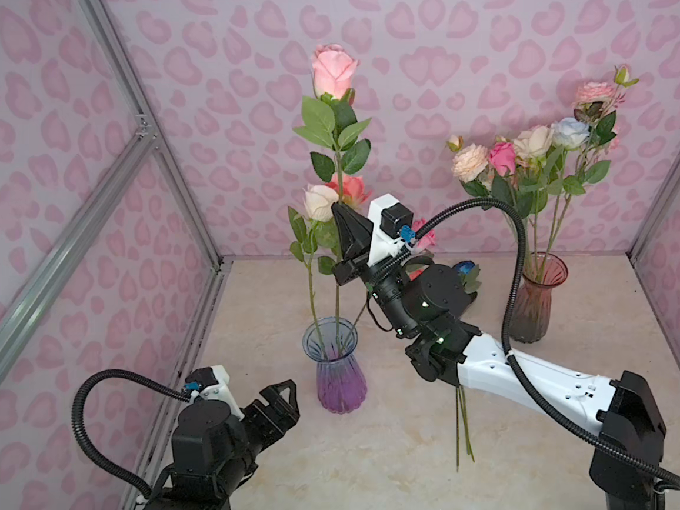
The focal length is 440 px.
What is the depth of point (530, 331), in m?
1.013
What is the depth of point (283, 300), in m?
1.148
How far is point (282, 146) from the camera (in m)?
1.015
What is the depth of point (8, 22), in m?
0.639
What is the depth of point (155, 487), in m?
0.496
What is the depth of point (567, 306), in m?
1.113
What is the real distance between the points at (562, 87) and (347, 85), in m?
0.630
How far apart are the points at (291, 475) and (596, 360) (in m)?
0.718
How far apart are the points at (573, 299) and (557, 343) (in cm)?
14.9
